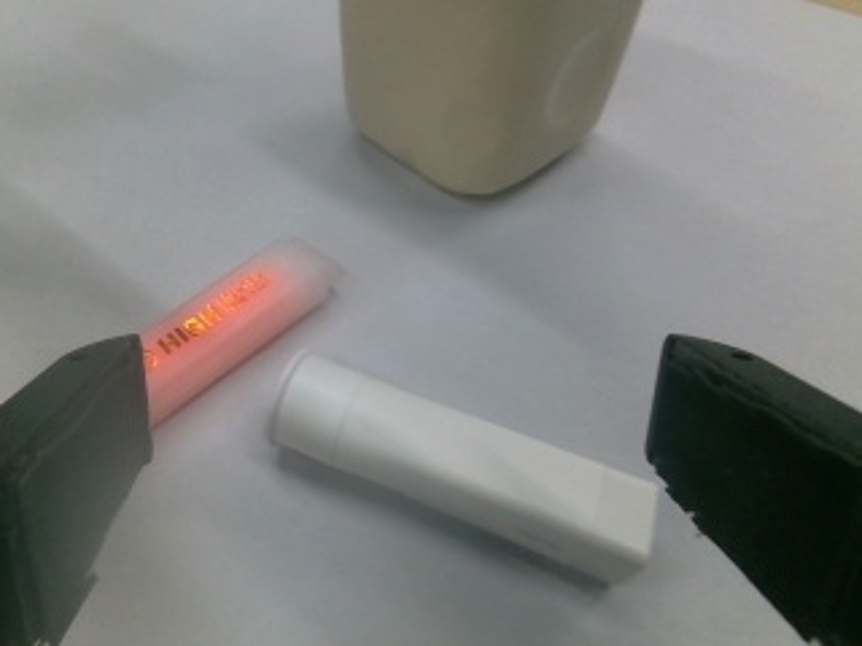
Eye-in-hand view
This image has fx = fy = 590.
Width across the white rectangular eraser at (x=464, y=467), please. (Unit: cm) 2.3 cm
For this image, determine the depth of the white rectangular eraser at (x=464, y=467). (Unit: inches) 5.2 in
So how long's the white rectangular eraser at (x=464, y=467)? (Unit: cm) 8.6 cm
